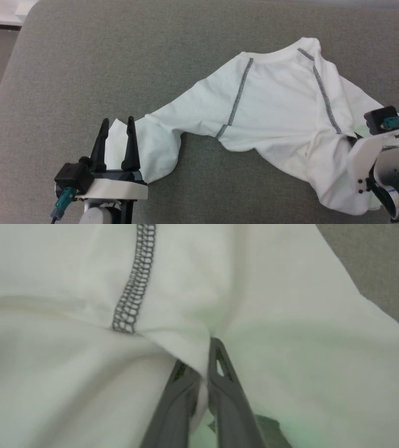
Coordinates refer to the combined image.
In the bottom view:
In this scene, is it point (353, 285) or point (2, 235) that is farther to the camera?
point (353, 285)

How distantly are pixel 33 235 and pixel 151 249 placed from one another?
5.6 cm

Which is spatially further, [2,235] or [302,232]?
[302,232]

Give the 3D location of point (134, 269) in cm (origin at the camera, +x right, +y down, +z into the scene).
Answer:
(-3.0, -3.0, 10.8)

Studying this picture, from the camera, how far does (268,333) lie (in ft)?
0.392

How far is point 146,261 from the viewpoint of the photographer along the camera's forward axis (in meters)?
0.109

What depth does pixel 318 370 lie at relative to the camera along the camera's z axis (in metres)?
0.125

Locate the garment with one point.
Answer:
(185, 334)

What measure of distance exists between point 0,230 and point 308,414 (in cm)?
17.2

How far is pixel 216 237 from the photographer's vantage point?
0.111 meters

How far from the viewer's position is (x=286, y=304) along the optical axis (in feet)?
0.405

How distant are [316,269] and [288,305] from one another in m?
0.030

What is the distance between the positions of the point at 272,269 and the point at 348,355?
0.060 metres

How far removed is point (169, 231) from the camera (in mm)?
111

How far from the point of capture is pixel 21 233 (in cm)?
10.8

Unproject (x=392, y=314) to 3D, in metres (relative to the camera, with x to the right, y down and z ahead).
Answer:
(0.120, -0.013, 0.144)

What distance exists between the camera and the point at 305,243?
132mm

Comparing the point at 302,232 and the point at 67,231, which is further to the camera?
the point at 302,232
